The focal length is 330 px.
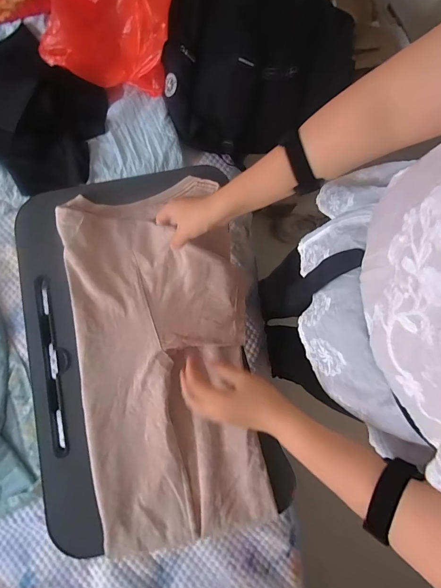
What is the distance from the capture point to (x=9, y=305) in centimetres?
76.9

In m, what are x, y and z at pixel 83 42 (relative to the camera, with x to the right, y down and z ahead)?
(-0.325, -0.597, 0.666)

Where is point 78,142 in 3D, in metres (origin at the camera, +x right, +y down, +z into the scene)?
(-0.346, -0.372, 0.718)

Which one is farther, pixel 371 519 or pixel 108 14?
pixel 108 14

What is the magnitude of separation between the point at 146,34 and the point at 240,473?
92.4 centimetres

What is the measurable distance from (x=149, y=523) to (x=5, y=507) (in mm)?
431

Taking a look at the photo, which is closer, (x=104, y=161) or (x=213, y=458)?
(x=213, y=458)

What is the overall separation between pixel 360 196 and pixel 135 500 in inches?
22.12

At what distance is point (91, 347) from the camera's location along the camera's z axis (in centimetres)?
54.1

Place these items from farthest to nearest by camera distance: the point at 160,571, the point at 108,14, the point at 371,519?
the point at 160,571 → the point at 108,14 → the point at 371,519

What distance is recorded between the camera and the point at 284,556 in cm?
87.6

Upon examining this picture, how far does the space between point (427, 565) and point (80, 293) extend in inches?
20.13

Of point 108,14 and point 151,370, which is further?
point 108,14

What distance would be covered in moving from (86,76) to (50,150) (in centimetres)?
20.6

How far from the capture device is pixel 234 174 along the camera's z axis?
0.856m

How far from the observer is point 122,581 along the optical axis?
2.596 ft

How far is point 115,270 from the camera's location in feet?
1.790

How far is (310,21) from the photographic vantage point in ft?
2.342

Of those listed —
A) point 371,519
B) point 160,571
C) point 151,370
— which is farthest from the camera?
point 160,571

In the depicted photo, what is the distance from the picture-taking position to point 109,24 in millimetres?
712

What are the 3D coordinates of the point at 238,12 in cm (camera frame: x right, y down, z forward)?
(4.1, -65.6, 68.5)

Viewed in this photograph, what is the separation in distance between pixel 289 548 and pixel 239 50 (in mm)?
1191

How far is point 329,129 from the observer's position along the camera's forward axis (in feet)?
1.107
